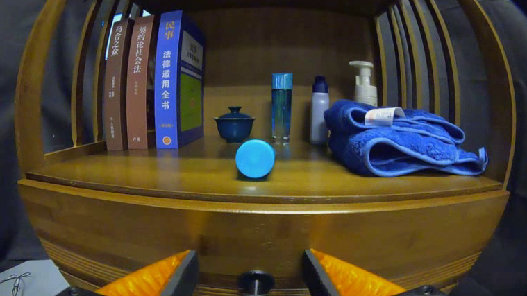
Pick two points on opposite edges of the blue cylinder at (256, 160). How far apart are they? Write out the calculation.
Physical size ~ 3.2 cm
Opposite edges: (235, 160), (274, 160)
Size in pixels = 274 - 235 = 39 px
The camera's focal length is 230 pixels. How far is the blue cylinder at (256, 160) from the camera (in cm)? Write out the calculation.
Distance = focal length * physical size / size in pixels = 230 * 3.2 / 39 = 18.9 cm
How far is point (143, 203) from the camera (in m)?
0.138
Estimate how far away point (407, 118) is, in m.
0.200
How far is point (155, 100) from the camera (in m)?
0.319
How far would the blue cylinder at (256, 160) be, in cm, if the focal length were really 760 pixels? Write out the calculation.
Distance = focal length * physical size / size in pixels = 760 * 3.2 / 39 = 62.4 cm
